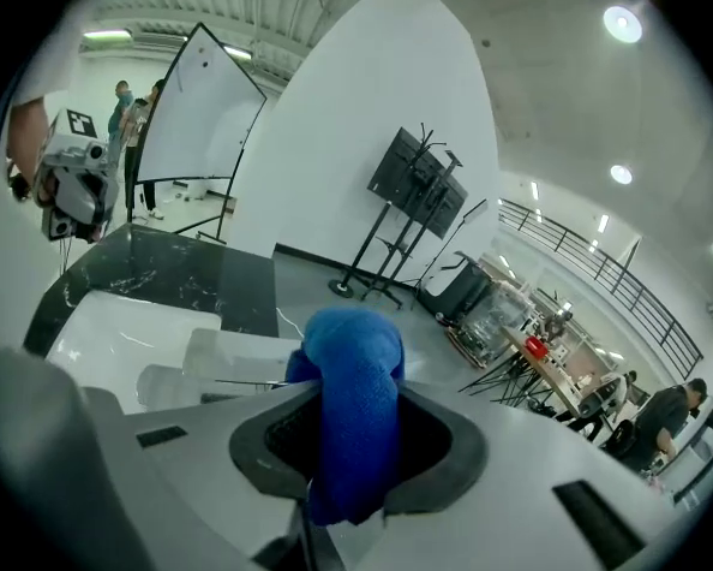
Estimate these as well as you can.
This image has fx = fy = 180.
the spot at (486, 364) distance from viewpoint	1.90 meters.
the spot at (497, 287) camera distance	1.86 meters.
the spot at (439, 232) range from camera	2.05 meters.
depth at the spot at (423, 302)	2.82 meters.
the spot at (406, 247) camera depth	2.02 meters.
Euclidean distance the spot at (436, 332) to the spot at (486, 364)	0.80 meters.
